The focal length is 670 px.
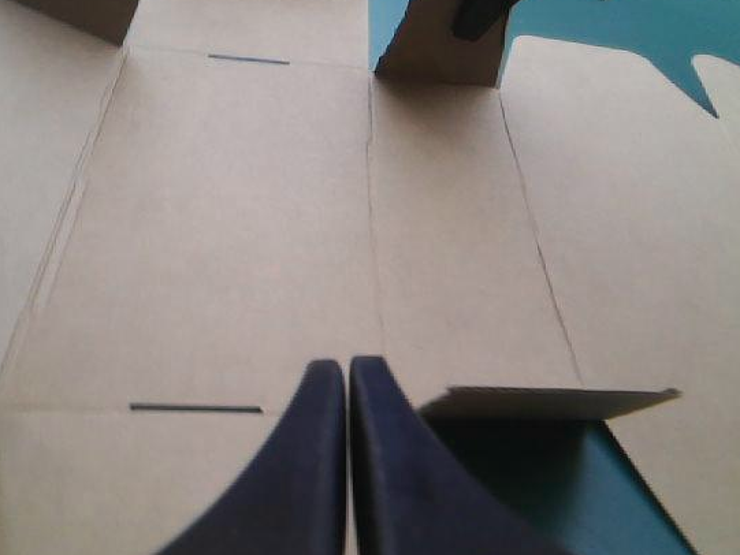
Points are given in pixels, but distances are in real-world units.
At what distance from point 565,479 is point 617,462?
1.06 inches

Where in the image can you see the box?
[250,208]

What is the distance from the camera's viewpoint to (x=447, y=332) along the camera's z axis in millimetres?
355

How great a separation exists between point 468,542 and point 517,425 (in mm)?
271

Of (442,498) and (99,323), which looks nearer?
(442,498)

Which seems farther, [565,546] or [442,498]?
[565,546]

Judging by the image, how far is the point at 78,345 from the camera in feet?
1.042

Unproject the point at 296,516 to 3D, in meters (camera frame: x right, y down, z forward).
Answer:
(-0.008, 0.025, 0.073)

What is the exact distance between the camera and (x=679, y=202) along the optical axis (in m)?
0.485

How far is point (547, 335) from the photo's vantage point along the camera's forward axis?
1.198ft

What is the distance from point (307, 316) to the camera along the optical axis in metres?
0.347

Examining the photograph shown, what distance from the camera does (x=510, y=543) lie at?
0.067 metres

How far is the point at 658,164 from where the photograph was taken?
1.666 feet

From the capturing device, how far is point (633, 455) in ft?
1.070

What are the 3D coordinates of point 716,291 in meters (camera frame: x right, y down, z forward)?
(0.207, 0.008, 0.421)

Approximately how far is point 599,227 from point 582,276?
0.175 ft

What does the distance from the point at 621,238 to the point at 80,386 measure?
326 millimetres

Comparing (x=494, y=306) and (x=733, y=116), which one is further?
(x=733, y=116)
